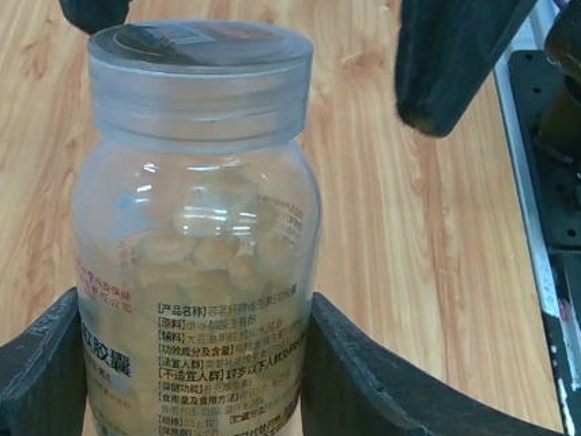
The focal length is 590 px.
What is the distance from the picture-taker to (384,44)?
0.575 m

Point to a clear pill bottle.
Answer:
(199, 243)

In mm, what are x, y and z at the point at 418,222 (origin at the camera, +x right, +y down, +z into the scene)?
(96, 4, 472)

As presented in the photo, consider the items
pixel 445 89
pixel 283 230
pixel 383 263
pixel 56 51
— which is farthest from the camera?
pixel 56 51

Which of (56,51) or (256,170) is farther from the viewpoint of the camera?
(56,51)

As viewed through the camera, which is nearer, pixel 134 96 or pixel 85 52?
pixel 134 96

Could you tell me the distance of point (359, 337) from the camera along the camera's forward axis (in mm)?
114

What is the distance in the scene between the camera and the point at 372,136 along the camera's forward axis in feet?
1.692

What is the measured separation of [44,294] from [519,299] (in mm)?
347

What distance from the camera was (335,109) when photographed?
531 millimetres

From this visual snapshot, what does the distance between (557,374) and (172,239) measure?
38.7 cm

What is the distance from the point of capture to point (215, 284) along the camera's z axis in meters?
0.099

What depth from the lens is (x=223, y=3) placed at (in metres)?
0.602

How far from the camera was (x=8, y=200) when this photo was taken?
46.7 centimetres

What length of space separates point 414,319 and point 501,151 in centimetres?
17.2

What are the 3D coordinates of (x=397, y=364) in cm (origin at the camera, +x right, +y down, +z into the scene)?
(1.7, 2.4, 10.1)

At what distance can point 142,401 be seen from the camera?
10.9 cm

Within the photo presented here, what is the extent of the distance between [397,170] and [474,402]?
0.419m
